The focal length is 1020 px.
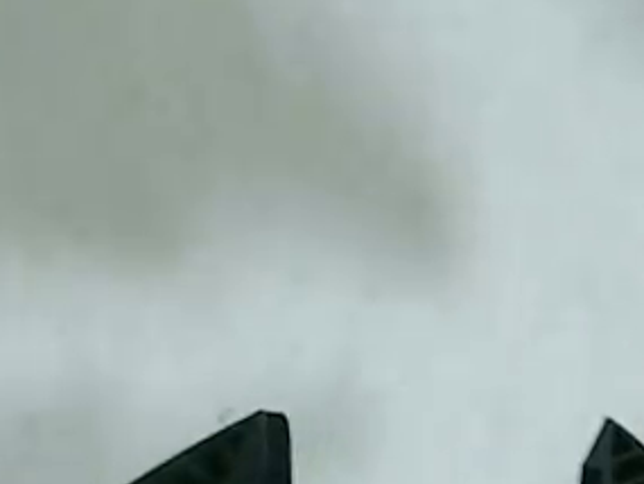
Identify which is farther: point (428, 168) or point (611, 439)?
point (428, 168)

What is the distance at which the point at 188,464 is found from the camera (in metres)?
0.118

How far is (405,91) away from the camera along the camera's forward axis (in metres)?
0.145

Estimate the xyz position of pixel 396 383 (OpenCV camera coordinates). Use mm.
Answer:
(11, 22, 155)

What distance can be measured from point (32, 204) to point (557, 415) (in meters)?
0.085

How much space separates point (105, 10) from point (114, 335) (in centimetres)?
4.6

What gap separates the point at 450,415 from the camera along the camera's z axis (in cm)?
15.7

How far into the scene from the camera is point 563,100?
14.8 centimetres

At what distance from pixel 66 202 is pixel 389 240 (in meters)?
0.047

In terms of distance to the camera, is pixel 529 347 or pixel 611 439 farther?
pixel 529 347

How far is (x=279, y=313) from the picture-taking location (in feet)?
0.496

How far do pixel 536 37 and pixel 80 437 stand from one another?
8.8cm

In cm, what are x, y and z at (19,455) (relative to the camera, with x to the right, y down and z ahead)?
(-4.5, 3.2, 15.3)

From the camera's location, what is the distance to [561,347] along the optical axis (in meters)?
0.156

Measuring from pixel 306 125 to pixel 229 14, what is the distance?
0.72 inches

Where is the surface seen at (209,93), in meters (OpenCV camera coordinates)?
(-0.016, -0.021, 0.143)

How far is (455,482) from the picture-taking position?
160mm

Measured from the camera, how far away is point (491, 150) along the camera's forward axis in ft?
0.487

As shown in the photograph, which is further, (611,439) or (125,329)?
(125,329)

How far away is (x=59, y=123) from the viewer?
0.142 metres

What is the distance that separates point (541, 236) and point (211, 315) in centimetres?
5.0
